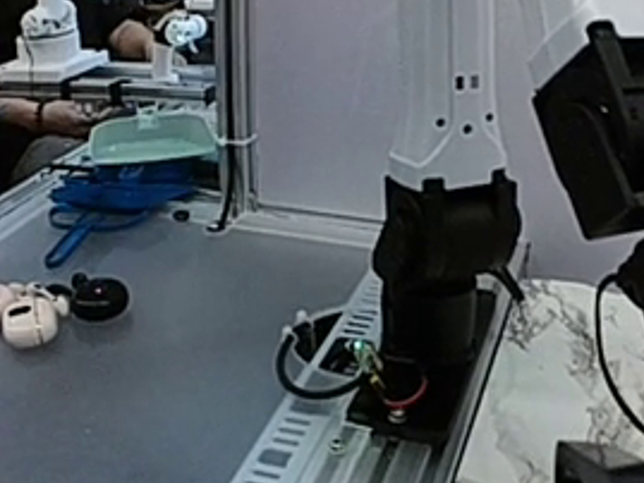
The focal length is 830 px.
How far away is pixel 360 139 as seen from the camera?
31.10 inches

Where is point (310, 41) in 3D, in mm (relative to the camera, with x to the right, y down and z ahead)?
(-14, -187, 765)

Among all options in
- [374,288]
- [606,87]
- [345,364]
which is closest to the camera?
[606,87]

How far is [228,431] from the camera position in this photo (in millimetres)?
533

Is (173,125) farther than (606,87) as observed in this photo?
Yes

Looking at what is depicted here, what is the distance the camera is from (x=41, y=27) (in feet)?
4.20

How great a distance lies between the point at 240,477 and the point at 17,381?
0.661ft

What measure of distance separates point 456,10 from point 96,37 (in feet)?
3.44

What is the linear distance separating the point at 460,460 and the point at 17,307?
1.209 ft

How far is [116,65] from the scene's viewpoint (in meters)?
1.33

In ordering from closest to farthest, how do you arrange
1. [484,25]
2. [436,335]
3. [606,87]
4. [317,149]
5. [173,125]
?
[606,87] → [484,25] → [436,335] → [317,149] → [173,125]

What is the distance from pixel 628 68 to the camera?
0.32 m

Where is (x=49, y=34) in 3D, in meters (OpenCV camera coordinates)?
(-0.453, -0.337, 1.286)

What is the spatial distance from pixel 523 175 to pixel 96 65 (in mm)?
845

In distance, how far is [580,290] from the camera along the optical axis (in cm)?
69.9

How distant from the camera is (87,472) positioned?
0.49 metres

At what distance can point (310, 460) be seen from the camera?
1.658 ft

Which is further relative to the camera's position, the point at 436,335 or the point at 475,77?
the point at 436,335

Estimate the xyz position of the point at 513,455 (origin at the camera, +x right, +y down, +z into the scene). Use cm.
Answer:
(12.0, 13.6, 50.1)

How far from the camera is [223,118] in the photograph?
2.669 feet

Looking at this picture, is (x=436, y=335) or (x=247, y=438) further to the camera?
(x=436, y=335)

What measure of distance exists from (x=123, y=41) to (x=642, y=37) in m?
1.18

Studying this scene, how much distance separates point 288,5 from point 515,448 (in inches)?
18.09
